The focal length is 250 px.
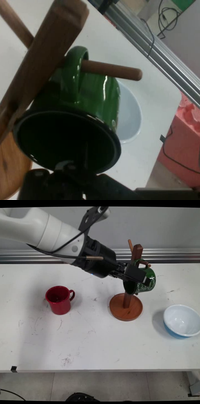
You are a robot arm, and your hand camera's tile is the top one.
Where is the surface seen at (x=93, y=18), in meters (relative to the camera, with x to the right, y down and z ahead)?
(-0.018, -0.231, 0.712)

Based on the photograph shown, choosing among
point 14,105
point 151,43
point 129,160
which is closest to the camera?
point 14,105

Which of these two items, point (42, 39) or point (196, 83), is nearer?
point (42, 39)

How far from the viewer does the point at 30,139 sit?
0.23 meters

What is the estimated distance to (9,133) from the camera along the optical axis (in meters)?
0.42

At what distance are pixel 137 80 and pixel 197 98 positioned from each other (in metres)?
0.84

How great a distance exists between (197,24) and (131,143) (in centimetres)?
65.2

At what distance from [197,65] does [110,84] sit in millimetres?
937

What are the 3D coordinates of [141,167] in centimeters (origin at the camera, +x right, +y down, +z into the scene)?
(8.8, 14.3, 54.1)

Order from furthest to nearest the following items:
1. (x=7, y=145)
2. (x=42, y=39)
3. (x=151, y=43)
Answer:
1. (x=151, y=43)
2. (x=7, y=145)
3. (x=42, y=39)

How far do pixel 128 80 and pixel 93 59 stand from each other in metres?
0.11

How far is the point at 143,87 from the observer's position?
0.68 metres

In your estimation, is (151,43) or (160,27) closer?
(151,43)

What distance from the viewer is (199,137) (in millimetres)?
1141

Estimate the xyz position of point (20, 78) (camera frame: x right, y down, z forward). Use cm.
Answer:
(-6.3, -1.7, 20.2)

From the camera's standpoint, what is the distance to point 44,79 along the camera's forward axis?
20.0cm

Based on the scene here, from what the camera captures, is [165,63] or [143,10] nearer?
[165,63]

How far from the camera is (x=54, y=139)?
247mm

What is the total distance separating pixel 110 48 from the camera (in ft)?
2.25

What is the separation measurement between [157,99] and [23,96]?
517 mm

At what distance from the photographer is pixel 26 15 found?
1.910 feet

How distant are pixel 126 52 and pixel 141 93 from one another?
5.18 inches

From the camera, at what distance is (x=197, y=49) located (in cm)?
102.9
